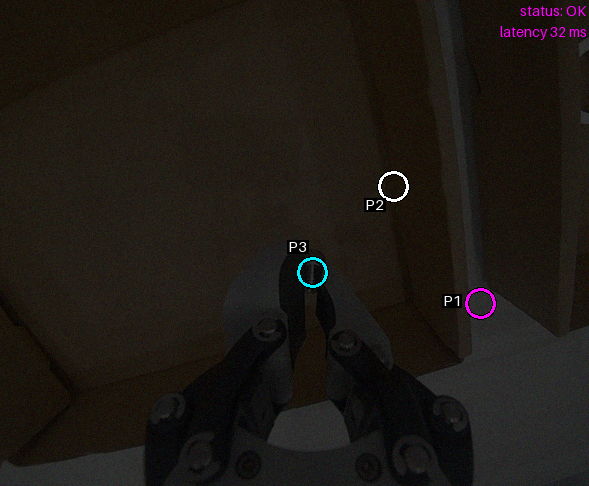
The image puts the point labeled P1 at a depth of 21 centimetres.
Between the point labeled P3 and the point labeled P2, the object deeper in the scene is the point labeled P2.
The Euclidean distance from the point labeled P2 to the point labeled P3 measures 9 centimetres.
